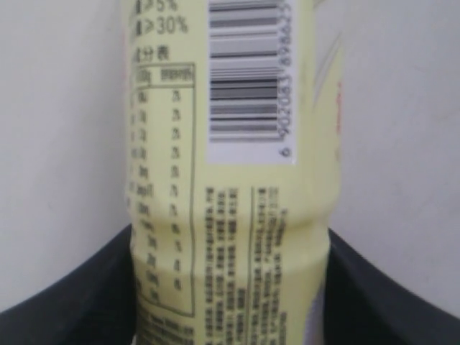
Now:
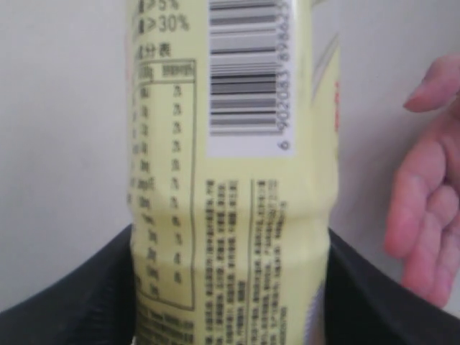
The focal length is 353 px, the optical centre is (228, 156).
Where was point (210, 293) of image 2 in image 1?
moved
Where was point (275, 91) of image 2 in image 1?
moved
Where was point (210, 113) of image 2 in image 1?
moved
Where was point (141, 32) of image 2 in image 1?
moved
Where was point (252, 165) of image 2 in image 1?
moved
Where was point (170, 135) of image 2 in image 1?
moved
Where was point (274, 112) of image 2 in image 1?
moved
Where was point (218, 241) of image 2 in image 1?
moved
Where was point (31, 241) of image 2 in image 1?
out of view
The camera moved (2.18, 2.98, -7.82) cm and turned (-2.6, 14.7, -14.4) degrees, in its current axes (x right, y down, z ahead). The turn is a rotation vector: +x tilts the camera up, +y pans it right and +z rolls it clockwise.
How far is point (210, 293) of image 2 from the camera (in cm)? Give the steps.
In image 1: it moved, so can't triangulate
Depth by eye: about 7.3 cm
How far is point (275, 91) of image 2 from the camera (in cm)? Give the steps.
In image 1: it moved, so can't triangulate
Depth by eye: about 7.3 cm
